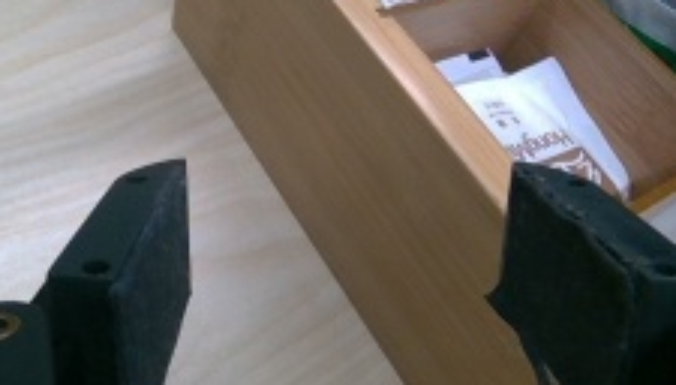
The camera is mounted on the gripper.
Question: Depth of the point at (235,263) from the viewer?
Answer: Close to 19.3 cm.

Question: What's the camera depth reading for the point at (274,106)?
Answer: Looks like 19.6 cm.

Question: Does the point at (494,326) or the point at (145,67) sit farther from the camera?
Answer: The point at (145,67).

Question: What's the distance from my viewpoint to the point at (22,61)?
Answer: Around 21.0 cm.

